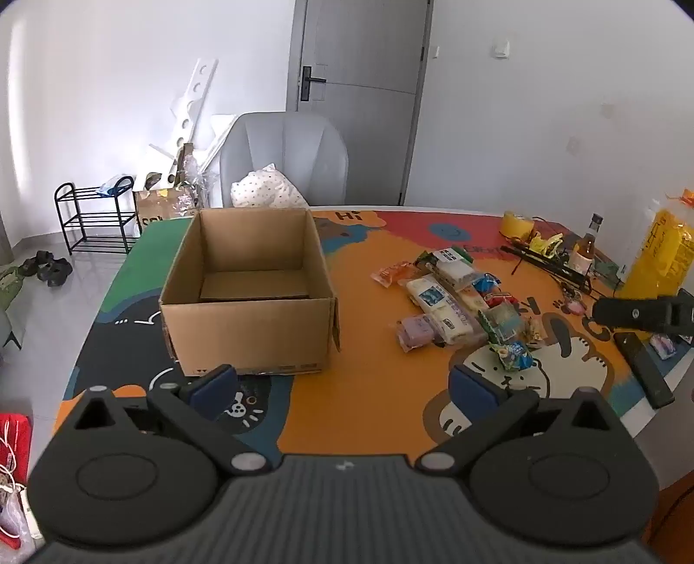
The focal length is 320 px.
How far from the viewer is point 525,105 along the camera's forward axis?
39.53 inches

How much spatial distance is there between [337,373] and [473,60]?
1704 mm

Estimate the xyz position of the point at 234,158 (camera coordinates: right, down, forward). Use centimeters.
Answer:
(-39.0, -47.4, 104.3)

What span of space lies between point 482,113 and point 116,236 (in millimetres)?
2428

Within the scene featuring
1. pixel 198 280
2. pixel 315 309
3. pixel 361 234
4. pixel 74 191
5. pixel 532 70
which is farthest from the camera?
pixel 74 191

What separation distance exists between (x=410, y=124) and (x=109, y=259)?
2232 mm

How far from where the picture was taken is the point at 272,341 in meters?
0.284

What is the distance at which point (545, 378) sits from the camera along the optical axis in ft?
1.134

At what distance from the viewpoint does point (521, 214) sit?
1162 mm

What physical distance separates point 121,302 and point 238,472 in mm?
443

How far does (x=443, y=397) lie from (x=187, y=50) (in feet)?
7.107

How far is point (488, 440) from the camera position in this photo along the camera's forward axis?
6.4 cm

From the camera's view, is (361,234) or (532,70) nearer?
(361,234)

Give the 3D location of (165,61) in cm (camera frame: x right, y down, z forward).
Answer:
(-109.1, -140.3, 138.0)

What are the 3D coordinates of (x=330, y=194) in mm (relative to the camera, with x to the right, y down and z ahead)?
(-49, -356, 1156)

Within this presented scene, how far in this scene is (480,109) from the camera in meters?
1.298

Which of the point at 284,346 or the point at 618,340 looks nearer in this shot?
the point at 284,346

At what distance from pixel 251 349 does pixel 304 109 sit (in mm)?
1938

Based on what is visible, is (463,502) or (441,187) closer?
(463,502)

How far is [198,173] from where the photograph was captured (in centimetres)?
170.1

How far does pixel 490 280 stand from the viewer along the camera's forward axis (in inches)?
18.57

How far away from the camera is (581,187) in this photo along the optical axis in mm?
831

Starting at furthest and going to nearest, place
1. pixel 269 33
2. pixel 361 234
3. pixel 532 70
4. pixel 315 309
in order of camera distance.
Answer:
pixel 269 33, pixel 532 70, pixel 361 234, pixel 315 309
